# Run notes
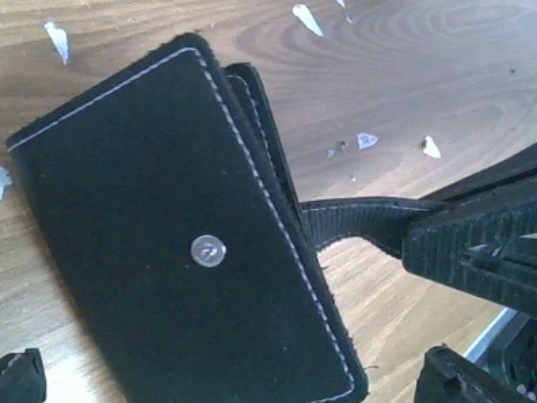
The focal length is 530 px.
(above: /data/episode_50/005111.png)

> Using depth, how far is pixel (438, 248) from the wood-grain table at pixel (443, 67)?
Somewhere around 249mm.
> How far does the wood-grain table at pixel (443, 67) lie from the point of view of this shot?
Its depth is about 364mm.
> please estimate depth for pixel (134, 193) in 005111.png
141mm.
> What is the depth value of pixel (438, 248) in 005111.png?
Depth: 149mm.
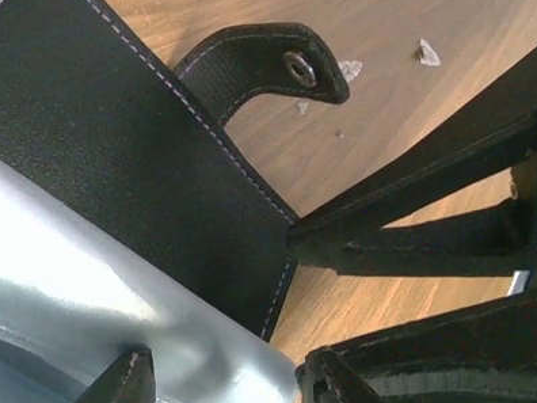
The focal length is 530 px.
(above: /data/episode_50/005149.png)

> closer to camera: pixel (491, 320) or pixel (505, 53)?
It looks like pixel (491, 320) is nearer.
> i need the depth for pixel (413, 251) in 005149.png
About 141mm from the camera.
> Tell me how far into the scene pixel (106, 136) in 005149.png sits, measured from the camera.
It's about 119mm away.
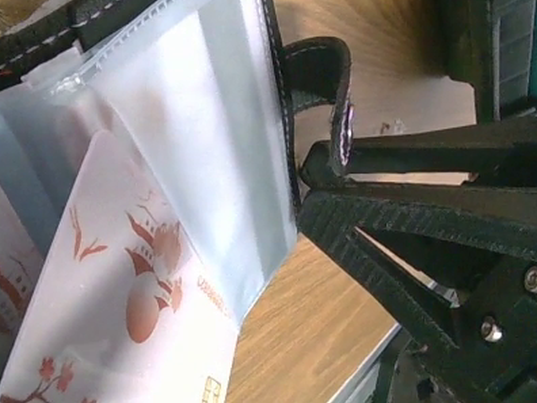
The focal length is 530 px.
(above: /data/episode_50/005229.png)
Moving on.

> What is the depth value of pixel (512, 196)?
It's about 146mm away.
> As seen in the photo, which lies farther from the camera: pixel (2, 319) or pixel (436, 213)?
It's pixel (436, 213).
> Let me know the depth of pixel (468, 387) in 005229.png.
79mm, roughly.
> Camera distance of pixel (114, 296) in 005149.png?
The depth is 93mm.
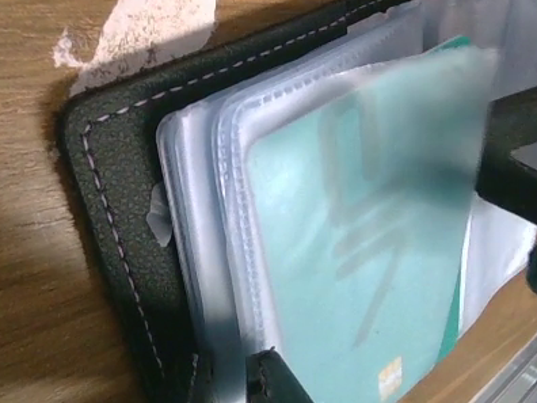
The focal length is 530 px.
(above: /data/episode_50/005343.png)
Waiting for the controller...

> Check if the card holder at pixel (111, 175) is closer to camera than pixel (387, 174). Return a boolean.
true
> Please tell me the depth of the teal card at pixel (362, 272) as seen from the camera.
Roughly 109mm from the viewpoint.
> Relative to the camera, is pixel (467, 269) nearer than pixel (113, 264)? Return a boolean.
false
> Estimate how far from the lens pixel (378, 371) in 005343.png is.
Approximately 128mm.
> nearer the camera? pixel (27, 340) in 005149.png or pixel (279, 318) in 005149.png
Pixel (27, 340) in 005149.png, it seems.
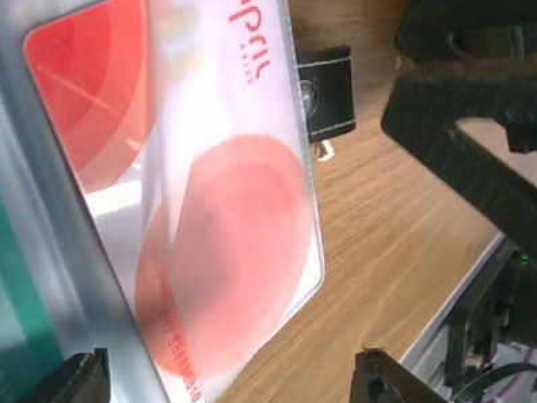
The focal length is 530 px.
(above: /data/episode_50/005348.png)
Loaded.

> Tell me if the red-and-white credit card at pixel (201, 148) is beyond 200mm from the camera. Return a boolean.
false
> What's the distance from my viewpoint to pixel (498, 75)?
The camera is 106mm from pixel (498, 75).
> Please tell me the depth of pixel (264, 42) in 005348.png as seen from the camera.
Pixel (264, 42) in 005348.png sits about 107mm away.
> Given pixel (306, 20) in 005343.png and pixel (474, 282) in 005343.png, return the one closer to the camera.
Going with pixel (306, 20) in 005343.png.
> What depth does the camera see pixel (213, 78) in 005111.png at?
Estimated at 128mm.
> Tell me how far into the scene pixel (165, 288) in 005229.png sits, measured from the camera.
Its depth is about 101mm.
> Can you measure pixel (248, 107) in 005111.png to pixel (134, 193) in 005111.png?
My estimate is 38mm.
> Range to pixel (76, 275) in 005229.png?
74mm, roughly.
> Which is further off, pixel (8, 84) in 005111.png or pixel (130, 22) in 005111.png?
That's pixel (130, 22) in 005111.png.
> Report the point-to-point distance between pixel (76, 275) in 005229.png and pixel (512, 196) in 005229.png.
~117mm
